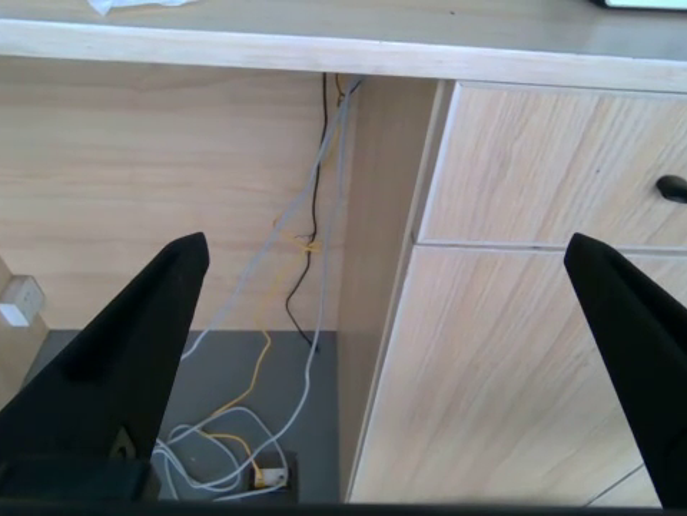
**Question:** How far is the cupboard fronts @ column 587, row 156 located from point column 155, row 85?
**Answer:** 67.4 cm

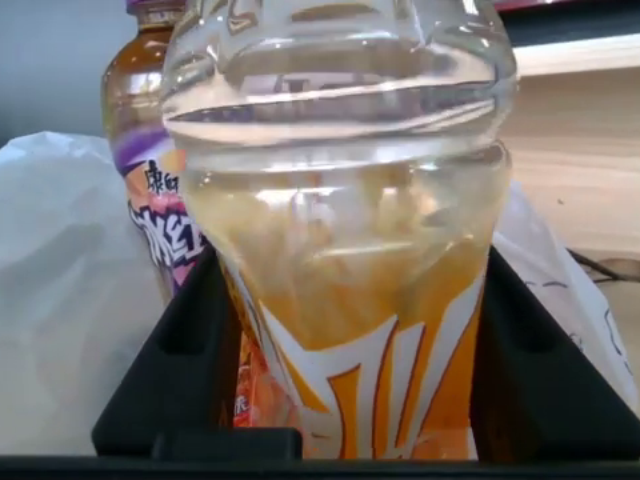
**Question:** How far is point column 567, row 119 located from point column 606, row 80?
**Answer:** 3.8 cm

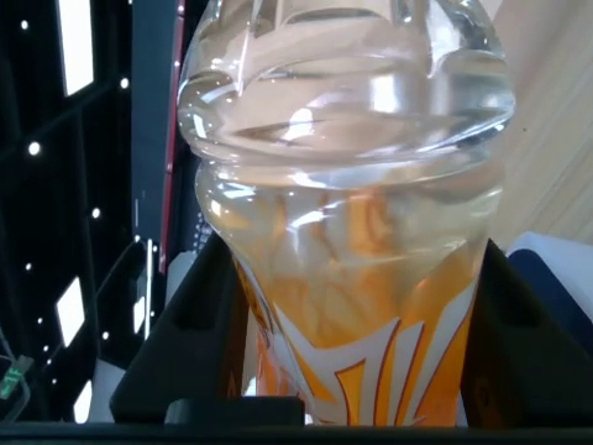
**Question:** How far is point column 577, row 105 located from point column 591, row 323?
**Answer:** 18.7 cm

